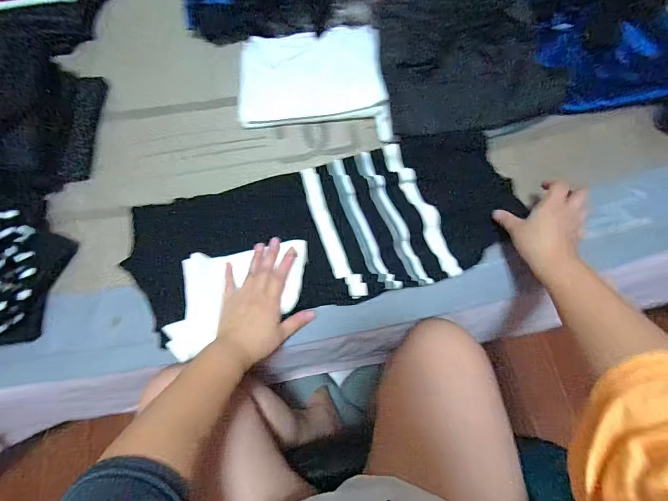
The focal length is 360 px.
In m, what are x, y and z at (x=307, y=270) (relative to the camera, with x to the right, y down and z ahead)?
(-0.039, 0.030, 0.537)

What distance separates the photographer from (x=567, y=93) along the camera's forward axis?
0.625 metres

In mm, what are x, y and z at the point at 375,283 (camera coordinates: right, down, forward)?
(59, 47, 509)

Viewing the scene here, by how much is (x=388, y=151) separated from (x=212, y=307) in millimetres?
363

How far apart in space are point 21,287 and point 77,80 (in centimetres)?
40.6

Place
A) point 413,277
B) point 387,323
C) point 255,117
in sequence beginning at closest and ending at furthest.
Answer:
1. point 413,277
2. point 387,323
3. point 255,117

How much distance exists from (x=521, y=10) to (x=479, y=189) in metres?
0.357

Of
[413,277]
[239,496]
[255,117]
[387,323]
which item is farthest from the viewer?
[255,117]

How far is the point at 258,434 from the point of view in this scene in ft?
1.643

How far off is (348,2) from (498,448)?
768 millimetres

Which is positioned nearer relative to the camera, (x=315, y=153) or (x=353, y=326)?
(x=353, y=326)

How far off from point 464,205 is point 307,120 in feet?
1.018

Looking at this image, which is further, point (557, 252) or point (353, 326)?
point (353, 326)

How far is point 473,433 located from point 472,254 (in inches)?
9.55

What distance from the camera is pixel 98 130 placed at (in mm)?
652

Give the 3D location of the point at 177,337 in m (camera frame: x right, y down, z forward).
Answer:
(-0.213, 0.119, 0.490)

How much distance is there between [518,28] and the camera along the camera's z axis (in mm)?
650

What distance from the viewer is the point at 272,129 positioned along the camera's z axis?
639 mm

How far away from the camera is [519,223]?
18.76 inches

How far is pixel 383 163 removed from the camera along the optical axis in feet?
1.910

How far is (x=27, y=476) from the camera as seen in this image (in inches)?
31.58

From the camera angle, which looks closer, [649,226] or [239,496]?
[239,496]

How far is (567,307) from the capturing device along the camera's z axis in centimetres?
39.4
